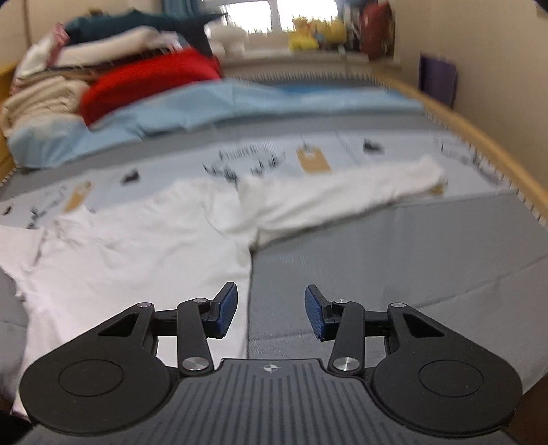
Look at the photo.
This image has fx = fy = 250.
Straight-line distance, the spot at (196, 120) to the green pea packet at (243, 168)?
I'd need a view that shows the green pea packet, and this one doesn't.
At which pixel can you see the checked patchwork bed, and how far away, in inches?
This photo doesn't show any checked patchwork bed.
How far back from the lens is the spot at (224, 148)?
The depth of the spot at (224, 148) is 25 in.
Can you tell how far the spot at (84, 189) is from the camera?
The depth of the spot at (84, 189) is 22 in.
